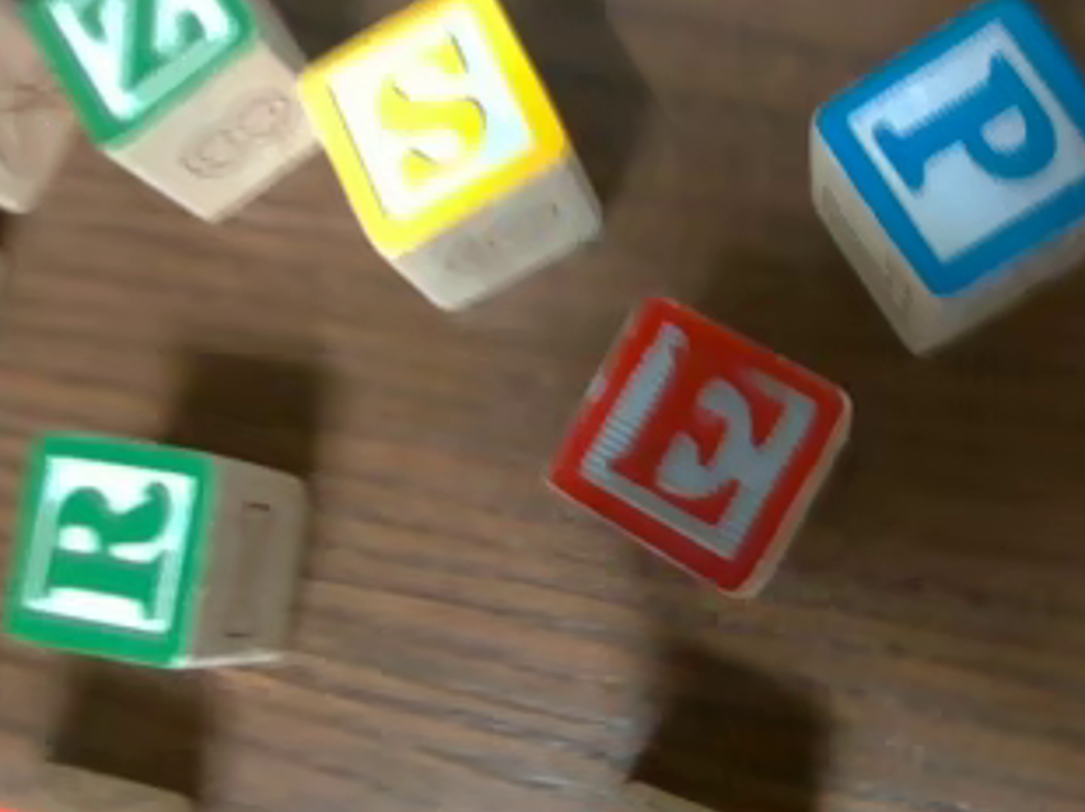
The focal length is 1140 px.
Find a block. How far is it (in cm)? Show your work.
Location: (460, 173)
Edge pixels: (386, 23), (514, 280)
Size in the image = sqrt((514 - 386)^2 + (280 - 23)^2) = 287 px
Actual size ≈ 4.1 cm
Depth = focal length * actual size / size in the image = 1140 * 4.1 / 287 = 16.3 cm
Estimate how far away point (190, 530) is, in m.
0.157
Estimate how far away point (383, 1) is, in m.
0.191
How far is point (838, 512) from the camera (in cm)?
17.0
